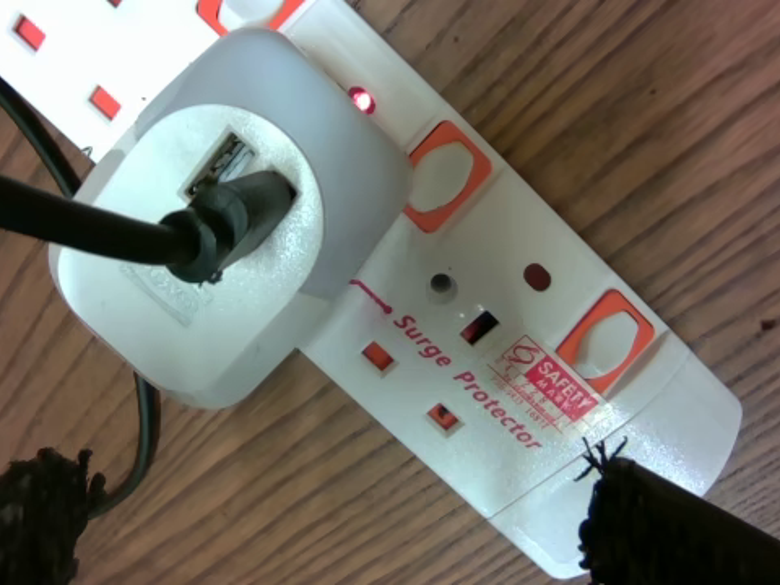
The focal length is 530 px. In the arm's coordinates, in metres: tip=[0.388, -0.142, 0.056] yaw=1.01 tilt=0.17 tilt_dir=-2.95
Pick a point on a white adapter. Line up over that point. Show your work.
White adapter: at (254, 291)
Where the gripper would land: (361, 385)
Error right in the picture ≈ -0.015 m
Error up in the picture ≈ 0.034 m
Picture right, in the arm's axes = (cos(yaw), sin(yaw)) = (cos(1.01), sin(1.01)) = (0.532, 0.847)
Picture up, in the arm's axes = (-sin(yaw), cos(yaw)) = (-0.847, 0.532)
Move = error right × picture right + error up × picture up = -0.015 × (0.532, 0.847) + 0.034 × (-0.847, 0.532) = (-0.037, 0.005) m
Target = tip + move = (0.388, -0.142) + (-0.037, 0.005) = (0.351, -0.137) m
Length of the move = √((-0.037)² + 0.005²) = 0.037 m
Lined up to begin with (within 0.02 m)? 0.037 ≥ 0.02, so no
